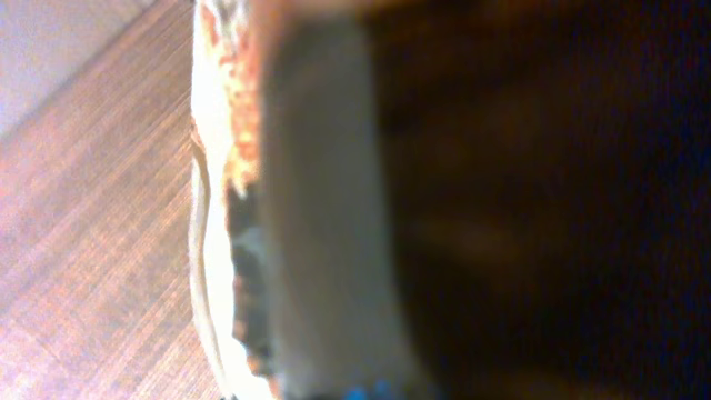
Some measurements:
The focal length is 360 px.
[request] please estimate depth for pixel <153, 298>
(in centimeters) A rough figure will do. Return JSON.
[reply] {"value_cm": 25}
[request] please estimate depth for pixel <137, 137>
(in centimeters) A rough figure will do. Return JSON.
[reply] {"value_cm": 32}
[request] please estimate depth for pixel <88, 97>
(in centimeters) A rough figure will do. Return JSON.
[reply] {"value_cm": 34}
[request] please estimate depth for pixel <130, 158>
(in centimeters) A rough figure will do. Return JSON.
[reply] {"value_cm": 31}
